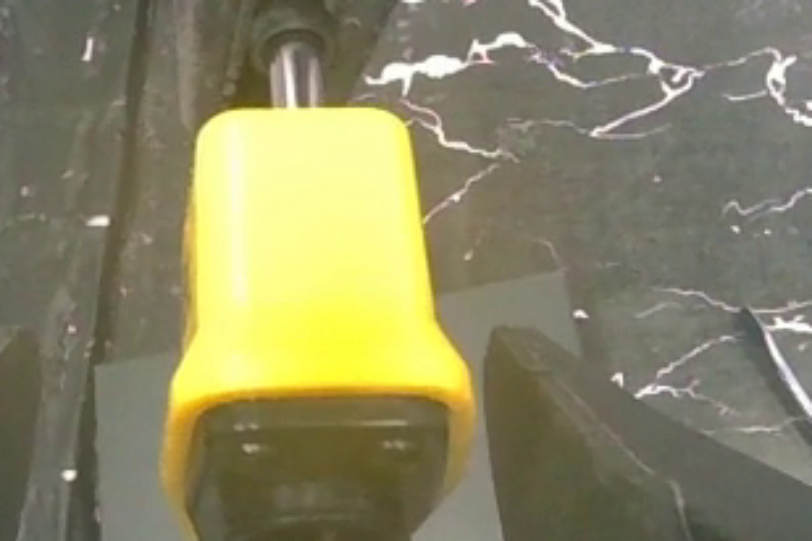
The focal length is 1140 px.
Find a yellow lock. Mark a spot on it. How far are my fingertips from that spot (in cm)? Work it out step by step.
Where the fingertips would meet: pixel (214, 338), depth ≈ 14.9 cm
Yellow lock: pixel (324, 368), depth ≈ 10.1 cm
Ahead = object depth - fingertip depth = 10.1 - 14.9 = -4.8 cm
Right of the fingertips ≈ 1.2 cm
Down from the fingertips ≈ -0.3 cm
Total distance = √(ahead² + right² + down²) = √((-4.8)² + 1.2² + (-0.3)²) = 5.0 cm
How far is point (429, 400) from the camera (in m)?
0.102
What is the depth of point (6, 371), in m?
0.133
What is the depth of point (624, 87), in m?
0.387
